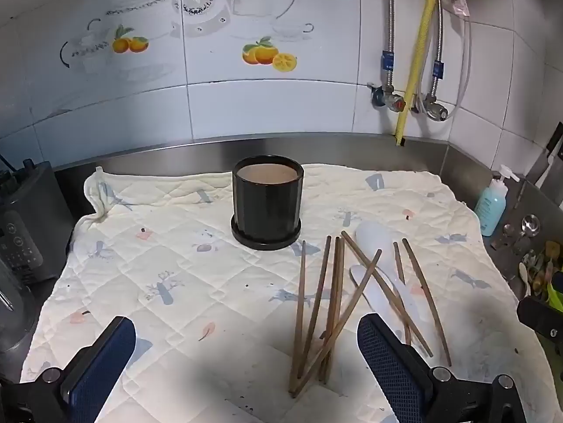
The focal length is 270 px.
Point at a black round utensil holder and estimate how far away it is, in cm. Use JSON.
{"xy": [267, 201], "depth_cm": 35.5}
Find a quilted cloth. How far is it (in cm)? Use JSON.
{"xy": [175, 284], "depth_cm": 35.3}
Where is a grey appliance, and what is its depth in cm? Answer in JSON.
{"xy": [22, 223], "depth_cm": 29.0}
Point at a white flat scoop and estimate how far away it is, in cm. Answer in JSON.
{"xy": [376, 291], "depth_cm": 31.9}
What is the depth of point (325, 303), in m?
0.32
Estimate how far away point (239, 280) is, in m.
0.36
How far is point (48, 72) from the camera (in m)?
0.33
